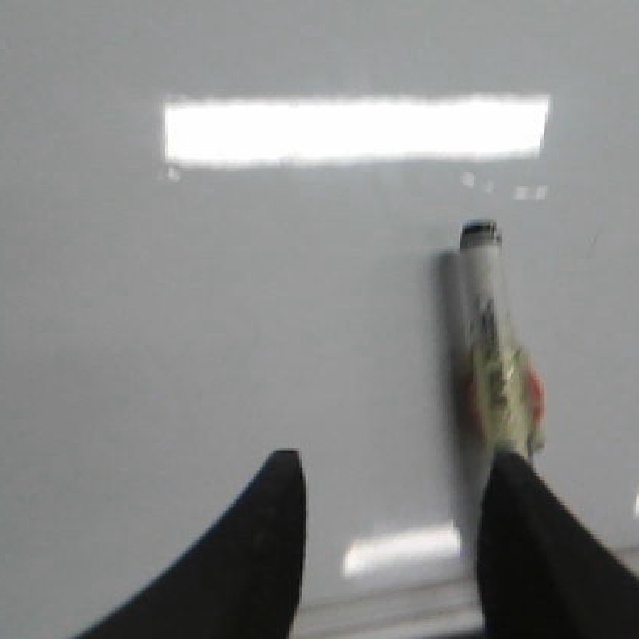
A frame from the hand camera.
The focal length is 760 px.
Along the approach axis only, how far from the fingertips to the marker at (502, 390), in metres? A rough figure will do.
0.14
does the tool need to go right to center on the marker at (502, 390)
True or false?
True
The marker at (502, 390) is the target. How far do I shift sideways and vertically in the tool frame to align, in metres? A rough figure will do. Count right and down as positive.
(0.04, 0.06)
